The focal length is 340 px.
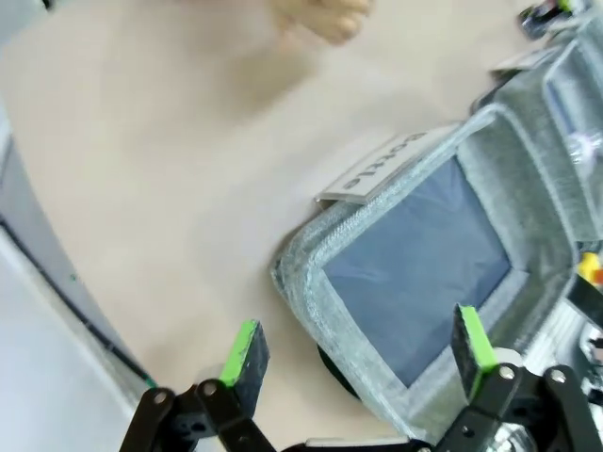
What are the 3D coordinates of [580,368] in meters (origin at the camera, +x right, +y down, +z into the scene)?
(0.719, 0.355, 0.613)

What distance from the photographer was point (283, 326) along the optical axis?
29.6cm

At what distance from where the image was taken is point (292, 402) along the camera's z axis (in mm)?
292

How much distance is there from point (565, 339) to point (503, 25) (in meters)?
0.682

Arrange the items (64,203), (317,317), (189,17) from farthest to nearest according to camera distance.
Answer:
(189,17)
(64,203)
(317,317)

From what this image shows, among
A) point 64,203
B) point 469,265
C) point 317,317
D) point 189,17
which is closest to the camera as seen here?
point 317,317

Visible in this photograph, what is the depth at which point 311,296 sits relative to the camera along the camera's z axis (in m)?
0.213

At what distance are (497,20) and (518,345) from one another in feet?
1.668

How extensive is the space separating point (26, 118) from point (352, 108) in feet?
1.094

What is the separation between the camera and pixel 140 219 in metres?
0.270

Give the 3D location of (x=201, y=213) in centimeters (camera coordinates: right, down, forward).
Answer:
(-8.7, -1.5, 28.5)

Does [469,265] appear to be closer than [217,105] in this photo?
No

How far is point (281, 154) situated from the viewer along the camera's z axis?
308mm

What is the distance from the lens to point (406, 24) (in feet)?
1.203

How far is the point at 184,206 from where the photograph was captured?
281 mm

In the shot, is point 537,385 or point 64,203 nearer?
point 537,385

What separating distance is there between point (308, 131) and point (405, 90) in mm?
134

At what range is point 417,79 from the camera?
0.361 m

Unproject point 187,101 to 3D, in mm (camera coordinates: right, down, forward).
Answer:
(-105, -120, 288)

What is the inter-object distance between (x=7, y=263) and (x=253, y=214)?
3.604ft

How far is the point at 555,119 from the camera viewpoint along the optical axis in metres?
0.281

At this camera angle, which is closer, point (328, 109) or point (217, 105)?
point (217, 105)

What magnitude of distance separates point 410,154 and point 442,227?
0.116m
